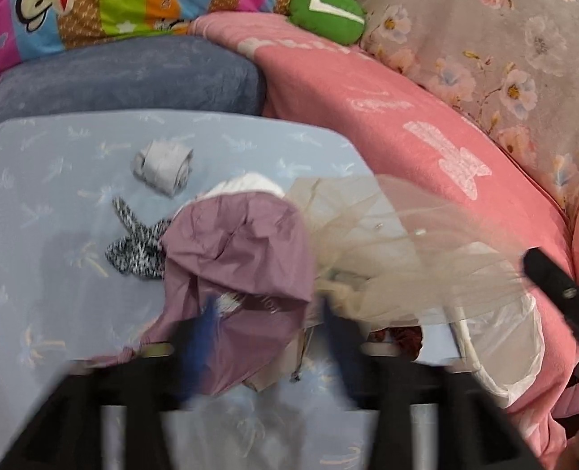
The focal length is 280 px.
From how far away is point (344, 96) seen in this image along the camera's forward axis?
521 mm

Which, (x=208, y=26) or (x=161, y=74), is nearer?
(x=161, y=74)

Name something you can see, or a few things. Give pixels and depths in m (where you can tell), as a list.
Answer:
- light blue sheet [17,212]
- black-and-white speckled scrap [134,243]: 0.223 m
- clear beige plastic bag [389,243]
- crumpled grey paper [163,165]: 0.259 m
- mauve wrapper [246,247]

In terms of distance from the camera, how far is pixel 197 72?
1.823ft

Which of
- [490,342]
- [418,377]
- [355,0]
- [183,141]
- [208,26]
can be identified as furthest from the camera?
[355,0]

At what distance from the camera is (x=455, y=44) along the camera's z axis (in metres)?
0.709

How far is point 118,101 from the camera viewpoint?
43.3cm

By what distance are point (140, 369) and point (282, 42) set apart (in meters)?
0.877

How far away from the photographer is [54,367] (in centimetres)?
14.0

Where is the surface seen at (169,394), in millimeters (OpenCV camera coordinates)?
(-32, 45, 62)

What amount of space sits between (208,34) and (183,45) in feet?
0.414

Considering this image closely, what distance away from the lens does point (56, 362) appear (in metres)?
0.143

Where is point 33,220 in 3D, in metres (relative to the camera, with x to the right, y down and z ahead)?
(-0.277, -0.014, 0.203)

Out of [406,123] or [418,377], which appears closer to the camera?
[418,377]

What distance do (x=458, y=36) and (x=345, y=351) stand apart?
115.8 cm

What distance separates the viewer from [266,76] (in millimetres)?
649

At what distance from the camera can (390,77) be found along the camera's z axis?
0.810m

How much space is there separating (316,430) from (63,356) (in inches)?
8.43
